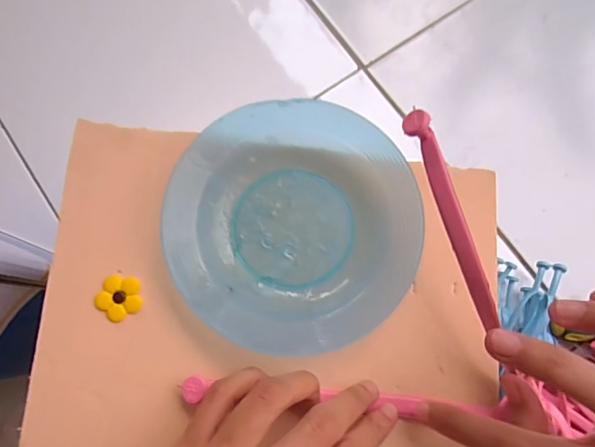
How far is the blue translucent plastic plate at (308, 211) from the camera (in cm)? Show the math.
Edge pixels: (159, 226), (424, 226)
True size: about 14.1 cm
Size in the image = 424 - 159 = 265 px
Focal length: about 440 px
Depth = focal length * true size / size in the image = 440 * 14.1 / 265 = 23.4 cm
